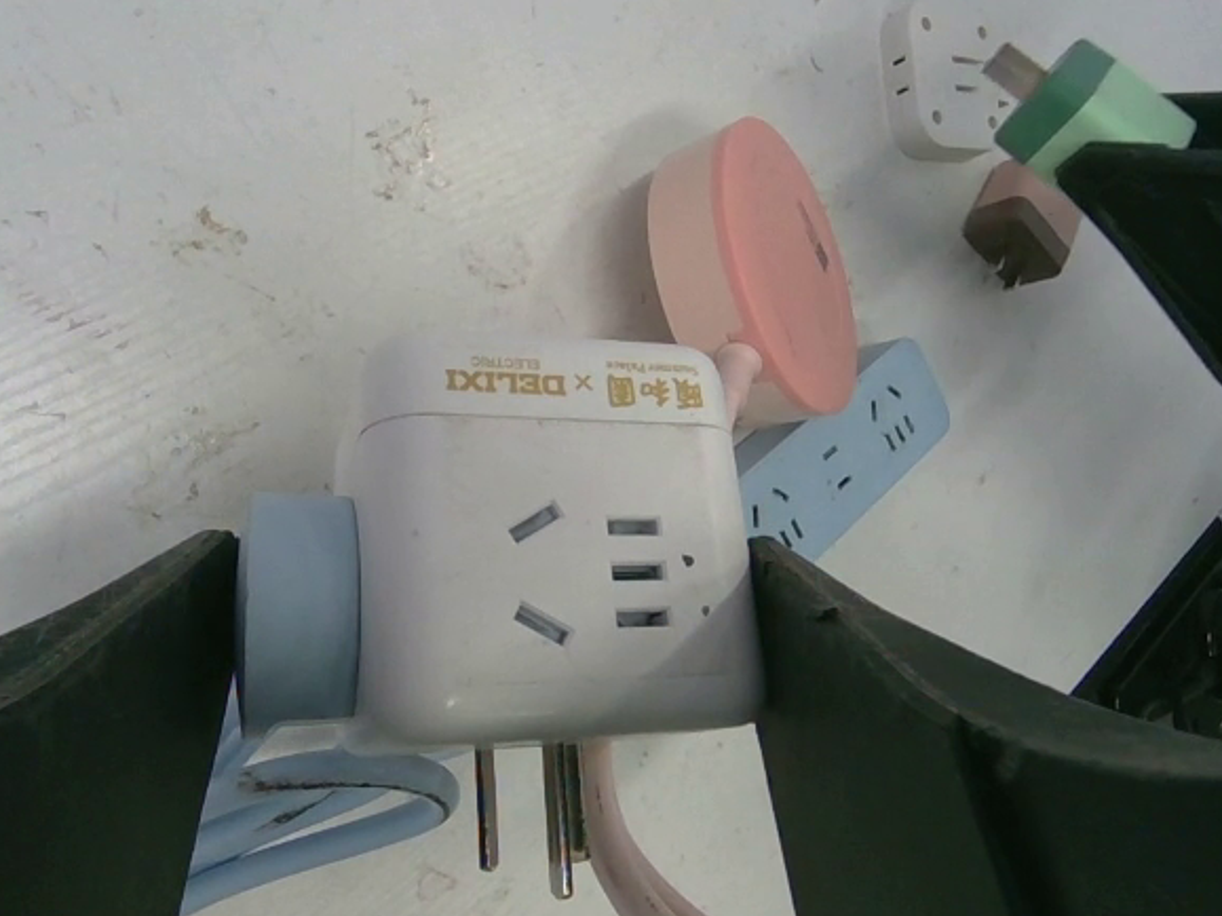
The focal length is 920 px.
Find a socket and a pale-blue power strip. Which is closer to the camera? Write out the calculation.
Socket: pixel (946, 104), depth ~ 38.6 cm
Pale-blue power strip: pixel (822, 467), depth ~ 32.8 cm
Comparison: 32.8 < 38.6
Closer to the camera: pale-blue power strip
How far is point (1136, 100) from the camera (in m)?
0.264
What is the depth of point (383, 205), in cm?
28.7
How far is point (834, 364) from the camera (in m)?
0.308
